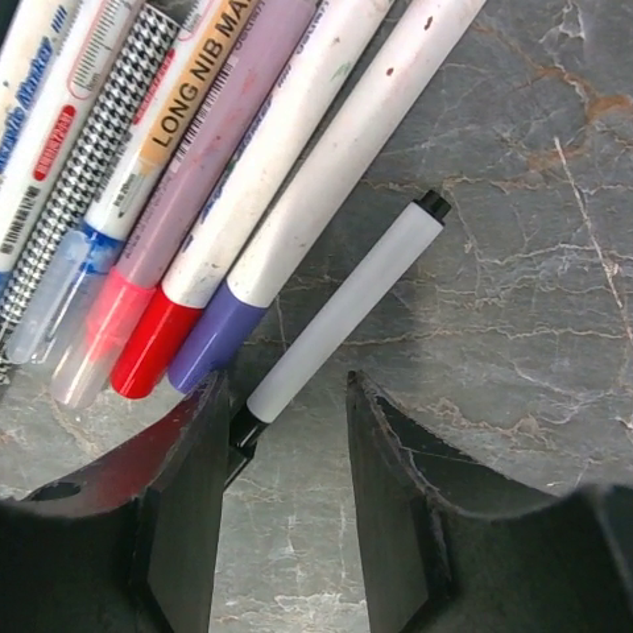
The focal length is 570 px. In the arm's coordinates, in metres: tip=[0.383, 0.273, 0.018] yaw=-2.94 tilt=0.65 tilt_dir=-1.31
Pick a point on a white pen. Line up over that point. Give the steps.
White pen: pixel (244, 297)
Where the gripper would land: (287, 382)
Gap right in the picture ≈ -0.010 m
Gap up in the picture ≈ 0.024 m
Picture right, in the arm's axes = (cos(yaw), sin(yaw)) = (cos(-2.94), sin(-2.94)) = (-0.980, -0.200)
Picture up, in the arm's axes = (-sin(yaw), cos(yaw)) = (0.200, -0.980)
Move = gap right * picture right + gap up * picture up = -0.010 * (-0.980, -0.200) + 0.024 * (0.200, -0.980) = (0.015, -0.022) m
Target = tip + move = (0.383, 0.273) + (0.015, -0.022) = (0.398, 0.251) m
Distance to move = sqrt(0.015^2 + (-0.022)^2) = 0.027 m
Lined up before the move (within 0.02 m)? 0.027 >= 0.02, so no
